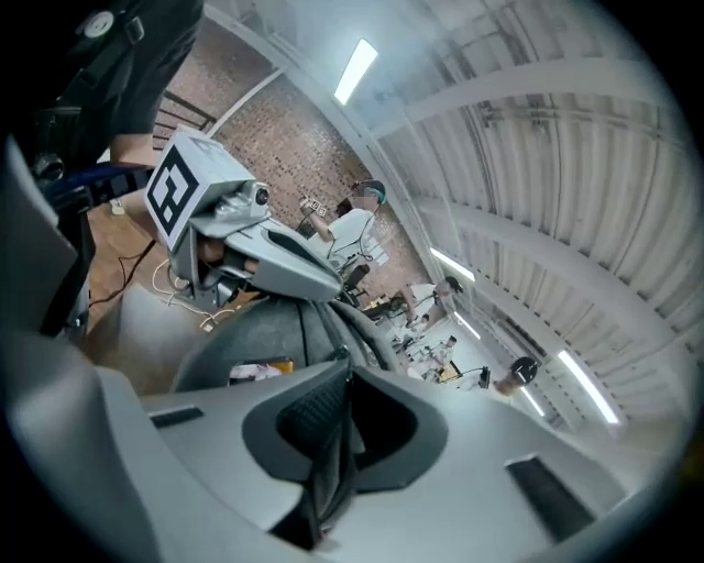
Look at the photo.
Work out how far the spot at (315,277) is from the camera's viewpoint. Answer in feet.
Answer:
0.5 ft.
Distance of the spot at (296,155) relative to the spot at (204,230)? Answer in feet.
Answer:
11.6 ft.
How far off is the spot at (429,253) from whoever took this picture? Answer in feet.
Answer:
13.2 ft.
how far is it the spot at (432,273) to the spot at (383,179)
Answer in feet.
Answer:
9.3 ft.
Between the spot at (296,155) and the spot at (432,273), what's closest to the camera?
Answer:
The spot at (296,155).
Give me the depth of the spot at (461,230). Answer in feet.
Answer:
8.7 ft.
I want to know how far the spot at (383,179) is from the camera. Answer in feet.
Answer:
10.2 ft.
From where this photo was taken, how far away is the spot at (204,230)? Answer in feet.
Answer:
0.3 ft.
